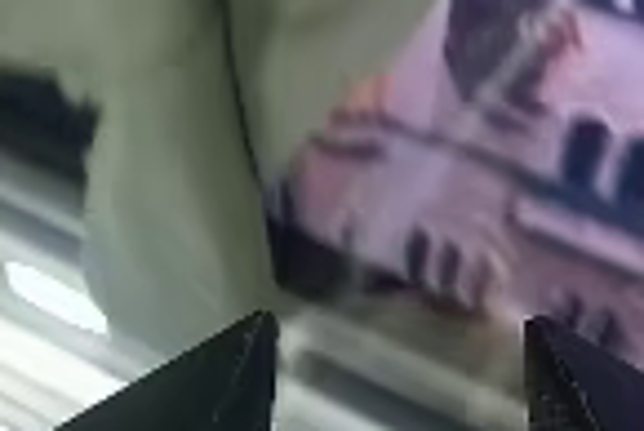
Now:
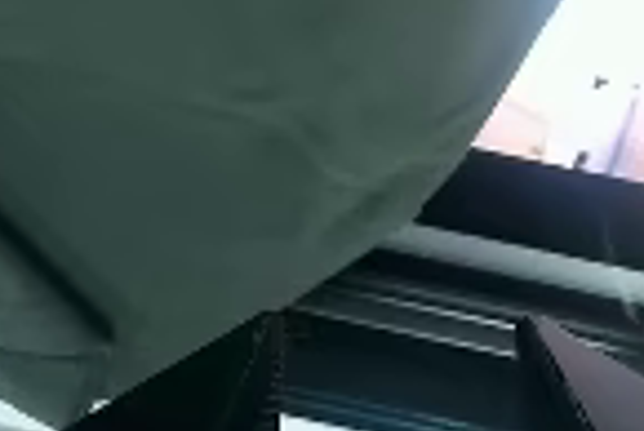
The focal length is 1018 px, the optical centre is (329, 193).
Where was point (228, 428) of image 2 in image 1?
on the gripper
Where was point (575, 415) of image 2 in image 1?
on the gripper
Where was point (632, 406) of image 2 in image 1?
on the gripper
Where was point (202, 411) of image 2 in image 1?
on the gripper
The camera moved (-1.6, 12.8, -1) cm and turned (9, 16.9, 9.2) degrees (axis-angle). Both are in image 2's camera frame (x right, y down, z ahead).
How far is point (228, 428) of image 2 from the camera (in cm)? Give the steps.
Match in image 1: it moves with the camera, so can't triangulate
Depth ≈ 13.3 cm
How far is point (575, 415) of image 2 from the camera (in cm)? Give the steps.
Match in image 1: it moves with the camera, so can't triangulate
Depth ≈ 13.7 cm
